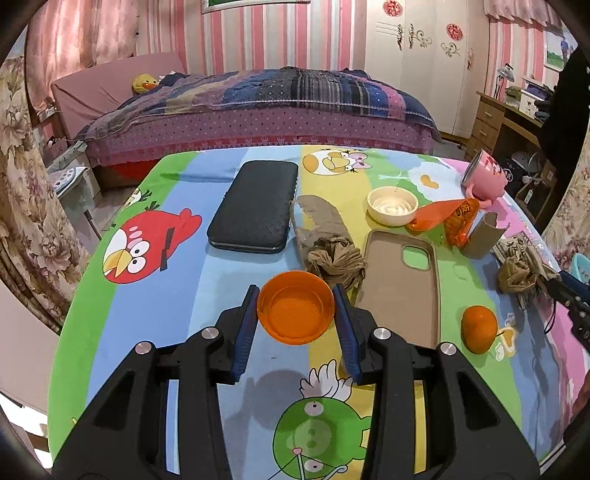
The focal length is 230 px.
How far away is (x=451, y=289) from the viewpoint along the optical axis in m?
0.180

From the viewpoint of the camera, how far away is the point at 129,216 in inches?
10.15

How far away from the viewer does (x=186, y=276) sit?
194 millimetres

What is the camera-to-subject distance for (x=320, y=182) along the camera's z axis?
30.0 cm

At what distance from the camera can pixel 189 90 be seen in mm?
1021

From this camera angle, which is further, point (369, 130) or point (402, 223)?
point (369, 130)

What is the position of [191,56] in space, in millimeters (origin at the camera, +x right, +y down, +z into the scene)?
(-1346, -2312, 2046)

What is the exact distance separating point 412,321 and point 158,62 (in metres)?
2.980

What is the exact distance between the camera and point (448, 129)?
2013 mm

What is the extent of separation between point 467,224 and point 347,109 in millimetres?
861

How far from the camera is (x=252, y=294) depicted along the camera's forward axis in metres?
0.105

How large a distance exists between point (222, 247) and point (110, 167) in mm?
1496

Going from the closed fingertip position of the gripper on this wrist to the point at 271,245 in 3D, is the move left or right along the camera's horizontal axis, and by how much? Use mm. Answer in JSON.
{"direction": "left", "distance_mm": 22}

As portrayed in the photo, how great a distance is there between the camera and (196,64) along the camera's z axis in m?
2.132

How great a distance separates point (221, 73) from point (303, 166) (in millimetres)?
2916

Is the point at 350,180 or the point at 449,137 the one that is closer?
the point at 350,180

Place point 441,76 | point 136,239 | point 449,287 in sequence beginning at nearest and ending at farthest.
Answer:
point 449,287 < point 136,239 < point 441,76

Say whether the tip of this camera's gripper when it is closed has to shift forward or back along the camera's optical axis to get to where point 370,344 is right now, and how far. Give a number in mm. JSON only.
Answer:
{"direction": "back", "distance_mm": 60}

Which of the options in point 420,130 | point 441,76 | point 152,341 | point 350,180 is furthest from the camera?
point 441,76

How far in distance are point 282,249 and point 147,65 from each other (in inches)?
105.32

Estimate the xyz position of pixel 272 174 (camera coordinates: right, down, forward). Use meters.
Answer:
(-0.029, -0.079, 0.288)

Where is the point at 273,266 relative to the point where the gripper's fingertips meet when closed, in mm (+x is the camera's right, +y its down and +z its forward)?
(-19, -7, 74)

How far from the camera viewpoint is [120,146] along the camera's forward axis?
962 mm

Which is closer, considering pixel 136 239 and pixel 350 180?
pixel 136 239

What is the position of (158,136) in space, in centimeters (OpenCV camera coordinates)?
(-71.0, -51.3, 94.7)

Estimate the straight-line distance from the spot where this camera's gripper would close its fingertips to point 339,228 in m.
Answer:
0.076

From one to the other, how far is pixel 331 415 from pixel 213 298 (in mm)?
130
